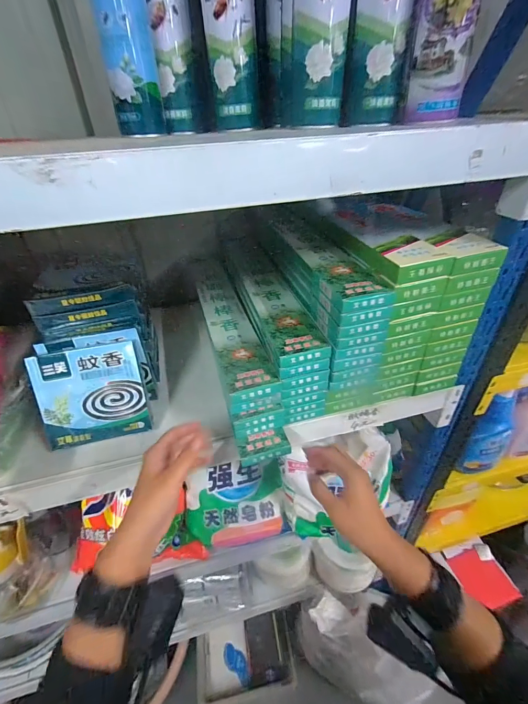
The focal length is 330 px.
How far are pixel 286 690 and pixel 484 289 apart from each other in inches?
48.23

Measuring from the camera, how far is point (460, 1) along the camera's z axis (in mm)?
326

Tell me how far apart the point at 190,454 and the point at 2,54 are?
735 millimetres

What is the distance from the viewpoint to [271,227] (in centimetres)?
54.9

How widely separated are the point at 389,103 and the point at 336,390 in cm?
37.5

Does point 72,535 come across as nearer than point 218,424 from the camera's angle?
No

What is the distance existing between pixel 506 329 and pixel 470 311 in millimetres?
100

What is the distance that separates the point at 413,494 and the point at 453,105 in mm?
764

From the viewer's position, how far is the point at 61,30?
53.5 centimetres

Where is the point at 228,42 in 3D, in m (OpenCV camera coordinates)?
(-0.043, -0.371, 0.391)

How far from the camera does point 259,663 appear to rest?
1.051m

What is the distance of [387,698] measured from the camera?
75.6cm

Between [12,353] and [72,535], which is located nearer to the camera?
[12,353]

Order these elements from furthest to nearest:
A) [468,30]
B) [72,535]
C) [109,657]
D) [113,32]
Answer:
[72,535], [113,32], [468,30], [109,657]

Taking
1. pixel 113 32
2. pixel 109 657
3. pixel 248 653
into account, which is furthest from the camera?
pixel 248 653

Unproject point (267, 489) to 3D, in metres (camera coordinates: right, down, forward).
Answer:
(0.009, 0.299, 0.708)

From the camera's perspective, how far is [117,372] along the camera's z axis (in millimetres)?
452

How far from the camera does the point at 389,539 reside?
0.332 metres

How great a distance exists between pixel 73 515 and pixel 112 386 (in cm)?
42.4

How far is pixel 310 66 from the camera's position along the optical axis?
0.371 meters

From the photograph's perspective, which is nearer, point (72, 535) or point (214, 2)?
point (214, 2)

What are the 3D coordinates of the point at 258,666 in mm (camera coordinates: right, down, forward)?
(-18, 1017, 1055)

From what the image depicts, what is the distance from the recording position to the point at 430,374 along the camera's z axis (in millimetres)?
523
